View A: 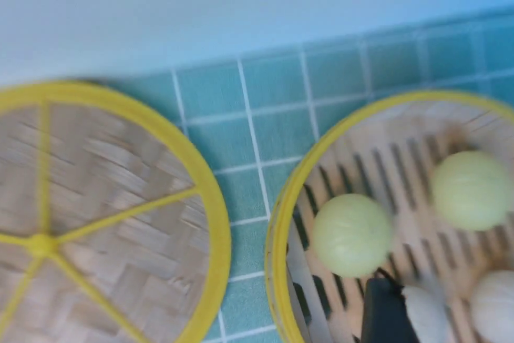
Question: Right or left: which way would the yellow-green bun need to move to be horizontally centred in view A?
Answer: left

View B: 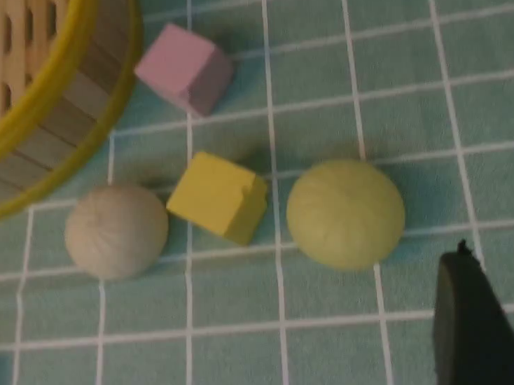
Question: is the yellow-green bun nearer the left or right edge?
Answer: right

